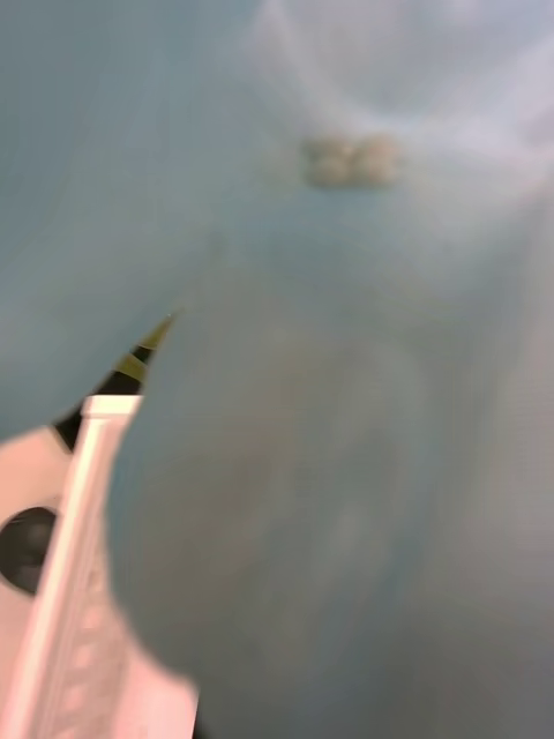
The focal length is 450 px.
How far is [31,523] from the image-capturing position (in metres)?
0.434

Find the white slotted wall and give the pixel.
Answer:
(69, 602)

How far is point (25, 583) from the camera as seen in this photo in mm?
413
